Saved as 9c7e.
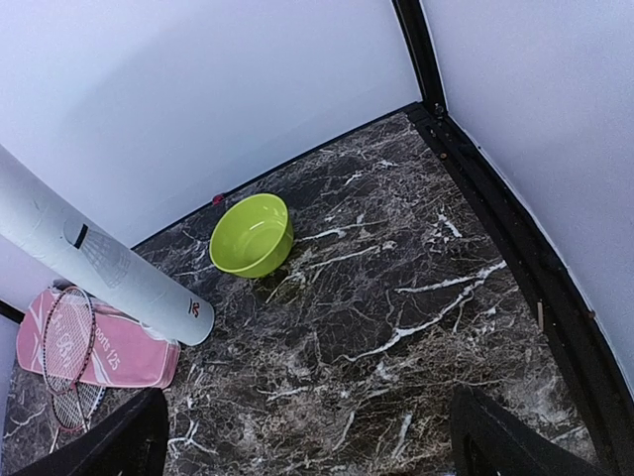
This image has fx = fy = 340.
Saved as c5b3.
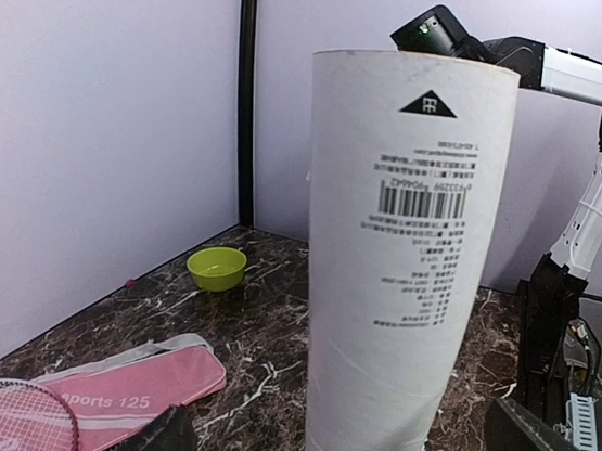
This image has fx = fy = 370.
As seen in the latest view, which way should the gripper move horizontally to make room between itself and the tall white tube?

left

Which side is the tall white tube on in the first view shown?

left

